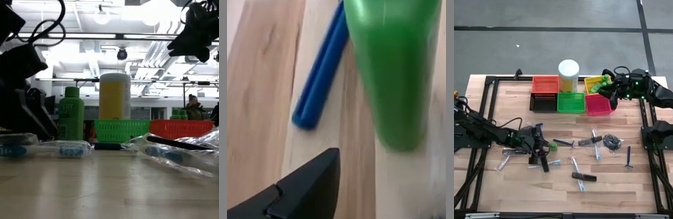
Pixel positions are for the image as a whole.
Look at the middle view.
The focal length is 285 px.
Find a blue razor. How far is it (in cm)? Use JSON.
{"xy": [321, 67], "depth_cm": 15.4}
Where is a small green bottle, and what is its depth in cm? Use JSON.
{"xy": [393, 45], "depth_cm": 6.9}
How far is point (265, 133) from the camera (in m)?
0.144
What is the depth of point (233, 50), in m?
0.174
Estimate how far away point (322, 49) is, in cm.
15.7
